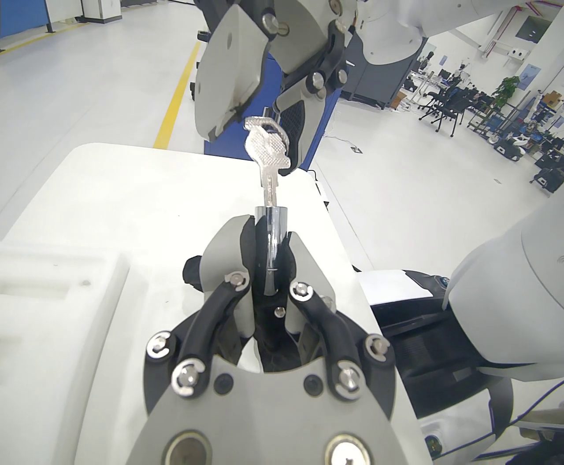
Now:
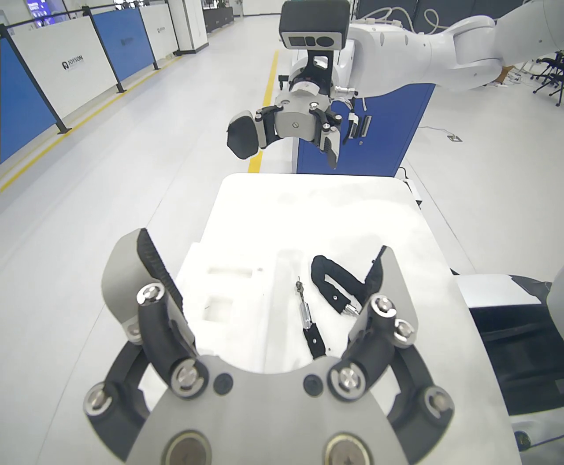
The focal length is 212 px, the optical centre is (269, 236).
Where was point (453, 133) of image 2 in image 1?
[355, 145]
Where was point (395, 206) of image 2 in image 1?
[298, 197]
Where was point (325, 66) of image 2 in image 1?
out of view
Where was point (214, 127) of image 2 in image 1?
[110, 101]
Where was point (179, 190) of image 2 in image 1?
[49, 174]
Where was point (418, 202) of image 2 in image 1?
[326, 203]
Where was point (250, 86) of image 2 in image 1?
[164, 67]
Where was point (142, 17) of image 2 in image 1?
out of view
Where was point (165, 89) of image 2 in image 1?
[55, 54]
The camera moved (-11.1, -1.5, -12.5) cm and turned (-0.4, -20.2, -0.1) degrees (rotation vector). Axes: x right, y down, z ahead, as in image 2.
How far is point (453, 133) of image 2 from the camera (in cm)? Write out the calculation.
Match in image 1: (355, 145)
Lens distortion: too large to triangulate
Depth by eye ≈ 221.3 cm
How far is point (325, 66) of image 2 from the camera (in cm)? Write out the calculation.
Match in image 1: out of view, so can't triangulate
Depth by eye ≈ 27.5 cm
